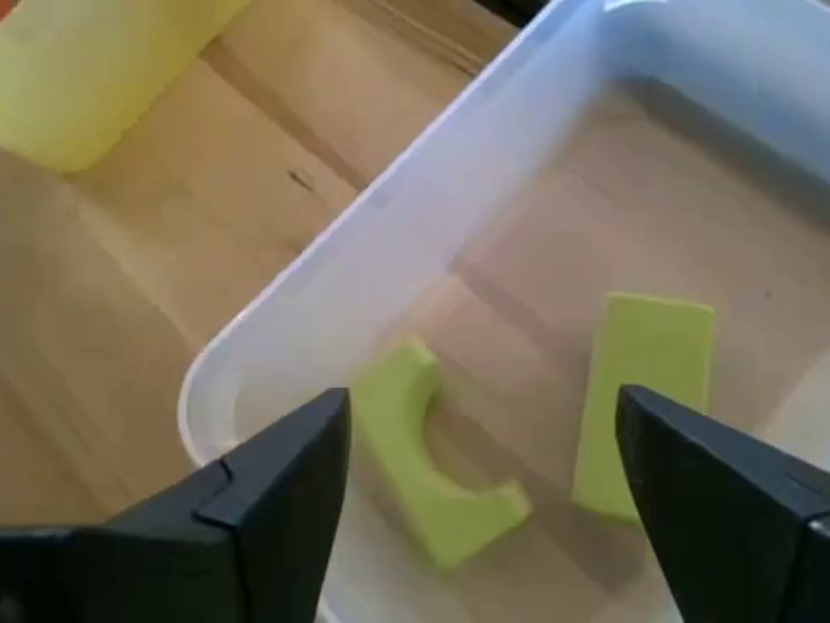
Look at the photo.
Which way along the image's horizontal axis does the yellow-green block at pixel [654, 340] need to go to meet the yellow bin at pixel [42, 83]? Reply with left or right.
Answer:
Left.
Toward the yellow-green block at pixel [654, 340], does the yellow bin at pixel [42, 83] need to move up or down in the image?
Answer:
Down.
